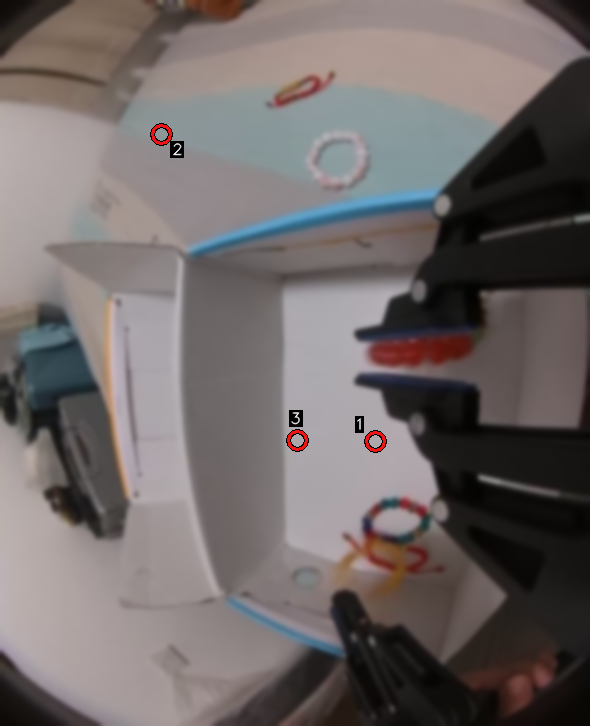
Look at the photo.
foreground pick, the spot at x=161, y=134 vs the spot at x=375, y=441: The spot at x=375, y=441.
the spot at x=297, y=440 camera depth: 280 mm.
